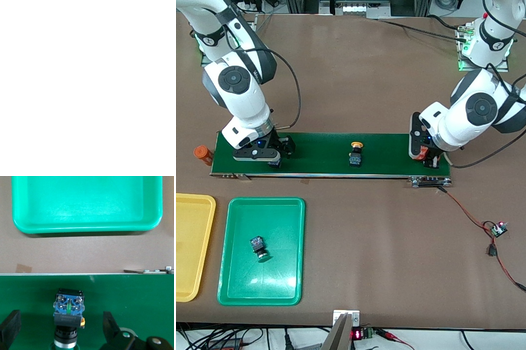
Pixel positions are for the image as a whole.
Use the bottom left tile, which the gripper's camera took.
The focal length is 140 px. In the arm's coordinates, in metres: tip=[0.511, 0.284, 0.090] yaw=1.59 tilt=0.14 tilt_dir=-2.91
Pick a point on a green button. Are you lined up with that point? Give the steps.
Green button: pixel (68, 311)
Going straight down, the gripper lands at: (63, 314)
Gap right in the image ≈ 0.008 m
Gap up in the image ≈ 0.011 m
Image right, in the arm's axes = (cos(yaw), sin(yaw)) = (cos(1.59), sin(1.59)) = (-0.019, 1.000)
Image up, in the arm's axes = (-sin(yaw), cos(yaw)) = (-1.000, -0.019)
Move = gap right * image right + gap up * image up = 0.008 * (-0.019, 1.000) + 0.011 * (-1.000, -0.019) = (-0.011, 0.008) m
New position = tip + move = (0.511, 0.284) + (-0.011, 0.008) = (0.500, 0.292) m
Length of the move = sqrt((-0.011)^2 + 0.008^2) = 0.014 m
Lined up (within 0.02 m)? 0.014 < 0.02, so yes
